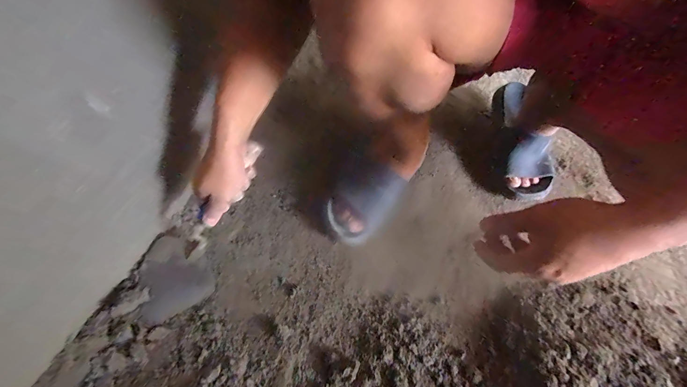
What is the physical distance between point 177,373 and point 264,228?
0.25m

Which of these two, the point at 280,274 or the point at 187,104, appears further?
the point at 280,274

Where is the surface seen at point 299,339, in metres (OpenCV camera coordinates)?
(-0.069, 0.229, 0.463)

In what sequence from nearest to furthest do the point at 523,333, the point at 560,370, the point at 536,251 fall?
1. the point at 536,251
2. the point at 560,370
3. the point at 523,333

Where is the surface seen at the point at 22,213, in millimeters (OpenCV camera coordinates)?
(-359, 23, 331)

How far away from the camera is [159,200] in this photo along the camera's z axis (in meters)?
0.49

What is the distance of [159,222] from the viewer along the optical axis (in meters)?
0.51

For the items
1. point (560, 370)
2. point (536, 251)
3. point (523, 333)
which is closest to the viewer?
point (536, 251)

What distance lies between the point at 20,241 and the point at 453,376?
0.59m

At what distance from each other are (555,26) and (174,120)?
25.49 inches

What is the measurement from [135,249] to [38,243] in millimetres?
128

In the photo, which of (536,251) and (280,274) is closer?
(536,251)

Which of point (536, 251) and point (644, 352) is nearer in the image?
point (536, 251)

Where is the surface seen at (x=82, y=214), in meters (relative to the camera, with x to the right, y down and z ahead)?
(-0.346, 0.028, 0.391)

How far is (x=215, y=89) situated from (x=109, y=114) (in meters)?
0.17

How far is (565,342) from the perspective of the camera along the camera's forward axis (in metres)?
0.45

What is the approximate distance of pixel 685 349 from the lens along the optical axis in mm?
462

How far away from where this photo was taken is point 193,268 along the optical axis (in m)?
0.49

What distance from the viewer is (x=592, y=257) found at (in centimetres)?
27.8

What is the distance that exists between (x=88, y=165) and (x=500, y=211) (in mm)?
689

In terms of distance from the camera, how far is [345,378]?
0.43 meters

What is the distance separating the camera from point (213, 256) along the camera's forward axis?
1.675 feet

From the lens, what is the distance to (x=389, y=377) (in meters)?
0.43
